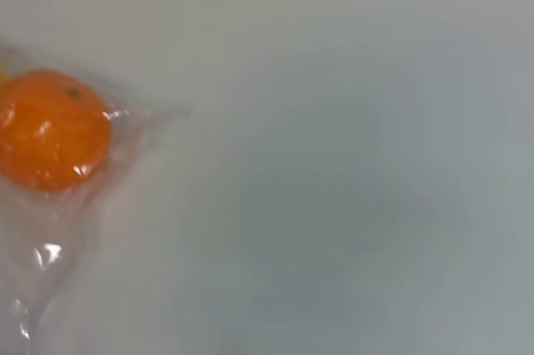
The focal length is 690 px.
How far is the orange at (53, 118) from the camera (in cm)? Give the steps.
True span ≈ 7.5 cm
Opposite edges: (17, 184), (76, 80)
Span in pixels = √((76 − 17)² + (184 − 80)²) = 120 px
Distance = focal length × true span ÷ span in pixels = 690 × 7.5 ÷ 120 = 43.1 cm
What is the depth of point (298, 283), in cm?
43.4
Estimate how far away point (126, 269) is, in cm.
43.4
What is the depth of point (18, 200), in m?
0.45
